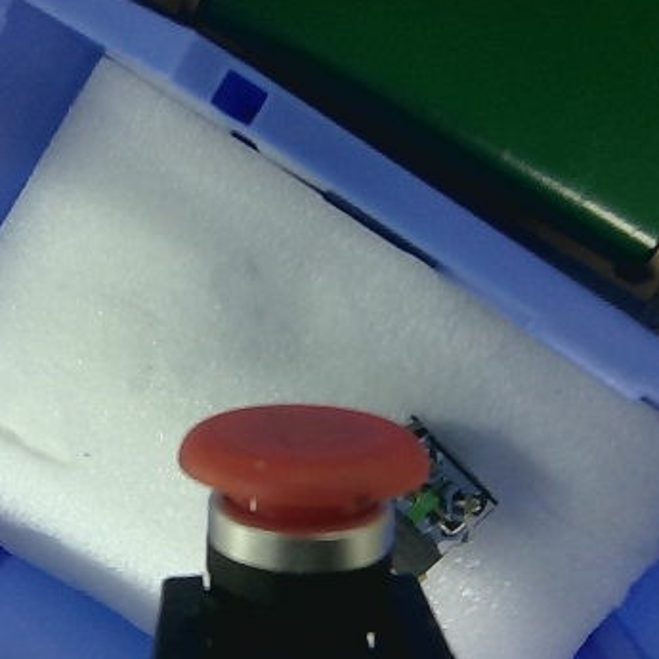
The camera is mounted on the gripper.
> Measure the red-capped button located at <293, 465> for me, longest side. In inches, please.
That's around 1.6 in.
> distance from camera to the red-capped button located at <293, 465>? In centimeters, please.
Depth: 14.4 cm.
